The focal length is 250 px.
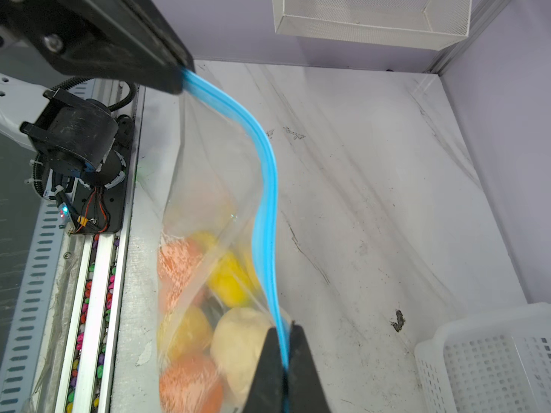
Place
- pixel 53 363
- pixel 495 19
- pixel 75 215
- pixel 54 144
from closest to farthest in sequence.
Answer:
1. pixel 54 144
2. pixel 53 363
3. pixel 75 215
4. pixel 495 19

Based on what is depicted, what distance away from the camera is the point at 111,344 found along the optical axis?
36.8 centimetres

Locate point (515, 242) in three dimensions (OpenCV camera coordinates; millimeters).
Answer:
(498, 70, 516)

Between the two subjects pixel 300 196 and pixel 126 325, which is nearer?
pixel 126 325

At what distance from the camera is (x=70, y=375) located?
351mm

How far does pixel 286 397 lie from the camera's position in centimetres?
6.7

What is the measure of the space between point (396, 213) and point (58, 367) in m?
0.571

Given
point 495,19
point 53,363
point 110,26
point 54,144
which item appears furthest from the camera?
point 495,19

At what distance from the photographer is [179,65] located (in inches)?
3.70

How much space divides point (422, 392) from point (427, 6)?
654mm

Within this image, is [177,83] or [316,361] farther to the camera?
[316,361]

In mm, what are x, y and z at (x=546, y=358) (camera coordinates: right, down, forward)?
(431, 225, 402)

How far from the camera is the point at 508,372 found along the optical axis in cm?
42.4

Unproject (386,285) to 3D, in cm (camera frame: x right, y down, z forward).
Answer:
(19.6, 12.8, 44.7)

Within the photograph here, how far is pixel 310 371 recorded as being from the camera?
72 millimetres

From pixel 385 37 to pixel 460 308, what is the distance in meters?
0.465

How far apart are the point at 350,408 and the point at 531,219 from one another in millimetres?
476

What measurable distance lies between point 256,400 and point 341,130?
1.760ft

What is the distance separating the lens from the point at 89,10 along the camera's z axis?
0.277 ft

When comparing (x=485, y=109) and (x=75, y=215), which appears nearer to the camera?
(x=75, y=215)

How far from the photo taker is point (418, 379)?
0.408 m

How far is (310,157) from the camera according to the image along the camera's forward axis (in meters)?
0.506

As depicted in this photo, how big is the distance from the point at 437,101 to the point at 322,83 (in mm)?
296
